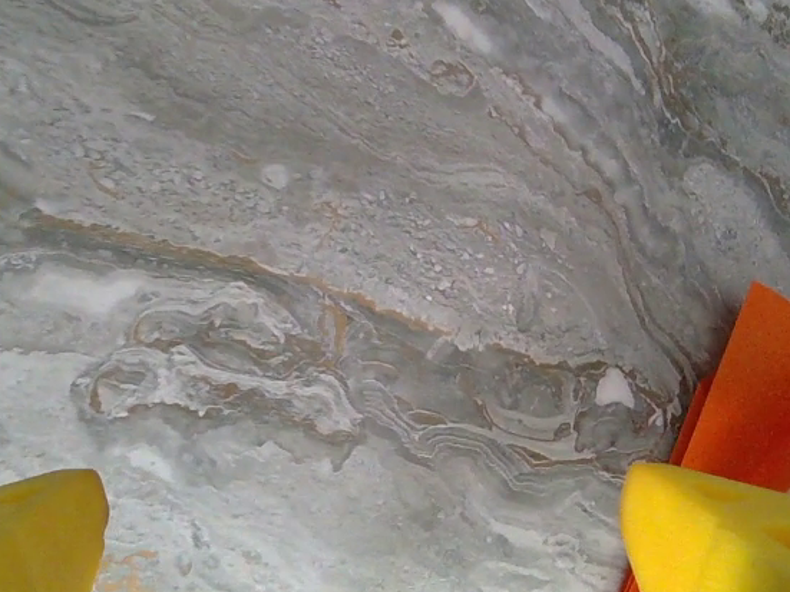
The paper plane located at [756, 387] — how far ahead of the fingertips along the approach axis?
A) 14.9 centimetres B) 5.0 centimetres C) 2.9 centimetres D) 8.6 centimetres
A
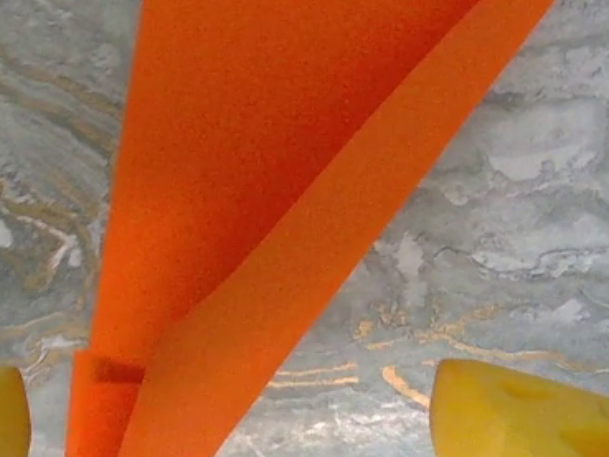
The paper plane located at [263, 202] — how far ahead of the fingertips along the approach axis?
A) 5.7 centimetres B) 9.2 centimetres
A
